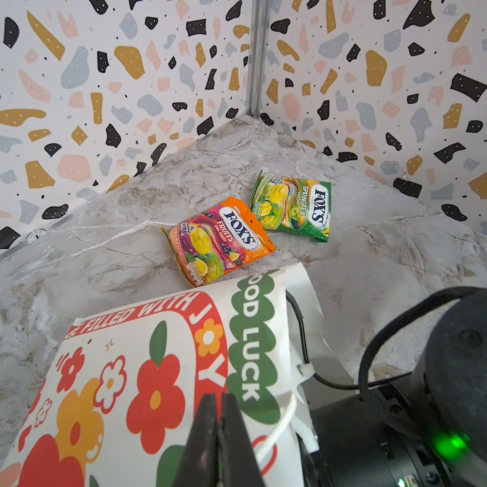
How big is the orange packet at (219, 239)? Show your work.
True size ≈ 15.9 cm
Edge pixels: (176, 261), (258, 221)
Size in pixels = sqrt((258 - 176)^2 + (261 - 221)^2) = 91 px
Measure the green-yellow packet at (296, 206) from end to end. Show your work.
True size ≈ 14.3 cm
Edge pixels: (251, 200), (330, 212)
Size in pixels = sqrt((330 - 251)^2 + (212 - 200)^2) = 80 px
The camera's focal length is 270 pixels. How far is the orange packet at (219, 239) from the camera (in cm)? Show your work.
Distance from the camera = focal length * true size / size in pixels = 270 * 15.9 / 91 = 47.2 cm
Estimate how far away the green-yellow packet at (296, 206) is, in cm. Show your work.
Distance from the camera = focal length * true size / size in pixels = 270 * 14.3 / 80 = 48.3 cm
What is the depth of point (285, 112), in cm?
72.7
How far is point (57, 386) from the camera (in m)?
0.196
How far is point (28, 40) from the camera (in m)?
0.376
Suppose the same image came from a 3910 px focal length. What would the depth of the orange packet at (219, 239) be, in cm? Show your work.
Distance from the camera = focal length * true size / size in pixels = 3910 * 15.9 / 91 = 683.2 cm
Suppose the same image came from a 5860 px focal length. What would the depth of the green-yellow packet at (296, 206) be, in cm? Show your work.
Distance from the camera = focal length * true size / size in pixels = 5860 * 14.3 / 80 = 1047.5 cm
